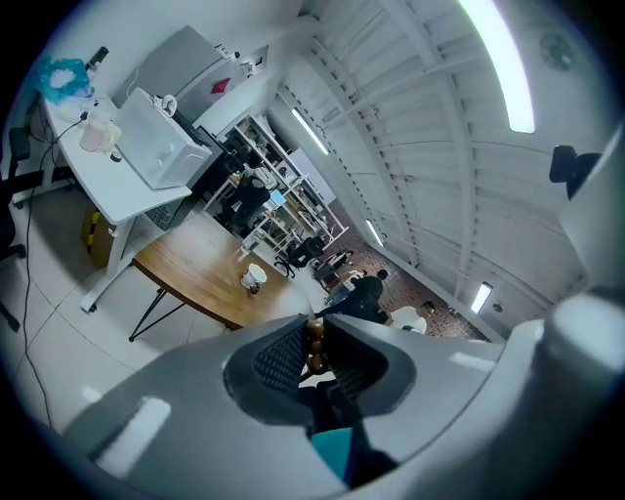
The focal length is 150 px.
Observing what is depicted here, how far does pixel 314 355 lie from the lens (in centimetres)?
9.6

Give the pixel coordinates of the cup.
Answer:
[256, 276]

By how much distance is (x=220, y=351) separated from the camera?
5.5 cm

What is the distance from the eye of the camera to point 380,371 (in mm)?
55

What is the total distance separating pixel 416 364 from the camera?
0.149 feet

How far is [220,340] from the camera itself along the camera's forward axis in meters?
0.064

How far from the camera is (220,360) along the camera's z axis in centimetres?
4.8

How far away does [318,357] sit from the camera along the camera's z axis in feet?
0.314

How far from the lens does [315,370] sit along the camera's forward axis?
0.092 m
